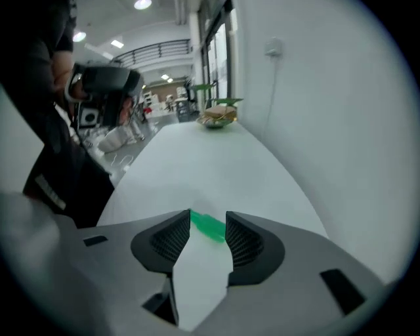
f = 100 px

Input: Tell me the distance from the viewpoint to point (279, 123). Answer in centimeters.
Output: 41.9
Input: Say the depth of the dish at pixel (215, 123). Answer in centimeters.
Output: 58.7
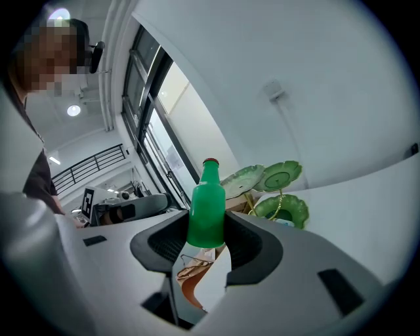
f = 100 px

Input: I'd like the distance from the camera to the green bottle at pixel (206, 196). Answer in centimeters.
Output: 9.3
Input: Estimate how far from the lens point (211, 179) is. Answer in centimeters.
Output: 10.5
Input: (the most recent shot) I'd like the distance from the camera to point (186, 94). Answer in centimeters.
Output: 106.9
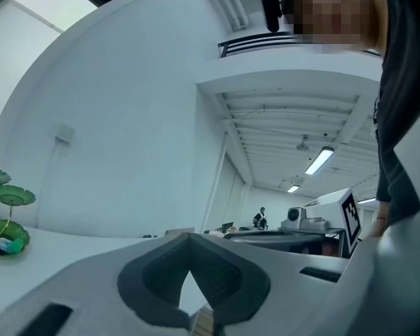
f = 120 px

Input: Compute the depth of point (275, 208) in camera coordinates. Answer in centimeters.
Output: 476.2
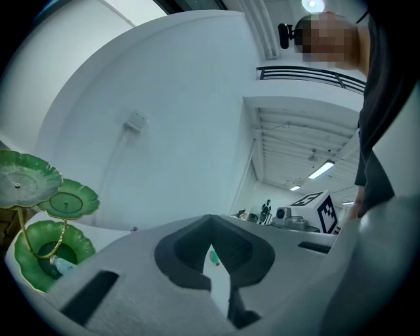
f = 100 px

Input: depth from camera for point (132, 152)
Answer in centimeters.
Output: 41.5
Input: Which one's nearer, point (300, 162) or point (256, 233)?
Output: point (256, 233)
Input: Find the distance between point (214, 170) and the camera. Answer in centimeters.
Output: 106.2
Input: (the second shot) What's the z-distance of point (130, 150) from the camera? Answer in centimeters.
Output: 321.3
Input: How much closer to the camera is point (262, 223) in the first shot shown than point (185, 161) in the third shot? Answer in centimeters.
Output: 128.2
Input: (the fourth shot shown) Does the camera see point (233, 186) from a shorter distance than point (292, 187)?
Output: yes
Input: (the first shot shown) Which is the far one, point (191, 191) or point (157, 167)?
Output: point (157, 167)
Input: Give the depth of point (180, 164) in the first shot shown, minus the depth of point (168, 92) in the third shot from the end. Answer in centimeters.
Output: -88.4
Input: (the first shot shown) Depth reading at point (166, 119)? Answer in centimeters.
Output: 394.6
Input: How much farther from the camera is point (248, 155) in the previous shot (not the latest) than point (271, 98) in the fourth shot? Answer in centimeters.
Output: 250.3
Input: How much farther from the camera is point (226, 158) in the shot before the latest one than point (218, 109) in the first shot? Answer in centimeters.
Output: 217.7
